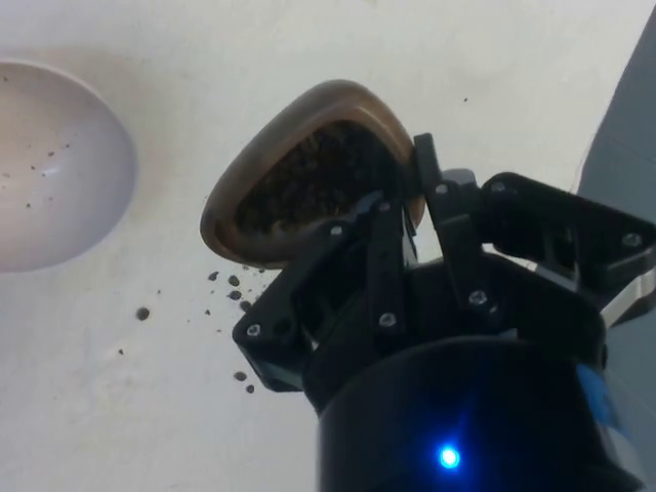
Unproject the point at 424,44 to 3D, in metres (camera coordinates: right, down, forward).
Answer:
(0.066, -0.148, 0.437)

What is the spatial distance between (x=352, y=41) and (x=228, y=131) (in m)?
0.101

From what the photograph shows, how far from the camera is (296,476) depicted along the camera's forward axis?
68.1cm

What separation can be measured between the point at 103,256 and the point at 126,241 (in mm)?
19

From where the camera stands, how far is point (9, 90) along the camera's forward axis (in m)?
0.334

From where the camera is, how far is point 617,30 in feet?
1.676

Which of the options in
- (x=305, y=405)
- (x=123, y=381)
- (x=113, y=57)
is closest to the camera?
(x=113, y=57)

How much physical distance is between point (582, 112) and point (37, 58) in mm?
434

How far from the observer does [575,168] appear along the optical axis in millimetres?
592

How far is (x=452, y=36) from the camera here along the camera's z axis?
444mm

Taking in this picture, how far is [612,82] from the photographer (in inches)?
21.46

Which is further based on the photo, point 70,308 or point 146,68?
point 70,308

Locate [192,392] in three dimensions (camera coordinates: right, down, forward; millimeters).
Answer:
(-118, 115, 533)

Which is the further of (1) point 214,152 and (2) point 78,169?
(1) point 214,152

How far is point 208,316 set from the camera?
49.2cm

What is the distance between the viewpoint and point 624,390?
128.1cm

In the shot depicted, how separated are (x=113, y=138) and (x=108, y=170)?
0.019 meters

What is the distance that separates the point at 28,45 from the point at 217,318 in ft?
0.796

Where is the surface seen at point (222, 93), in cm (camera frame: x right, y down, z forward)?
(-6.7, -10.2, 39.2)

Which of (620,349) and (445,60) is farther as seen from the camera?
(620,349)

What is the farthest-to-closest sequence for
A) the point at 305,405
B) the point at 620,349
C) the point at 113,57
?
the point at 620,349, the point at 305,405, the point at 113,57

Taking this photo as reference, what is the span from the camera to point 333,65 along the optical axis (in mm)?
415

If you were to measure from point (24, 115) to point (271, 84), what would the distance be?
14.6 centimetres
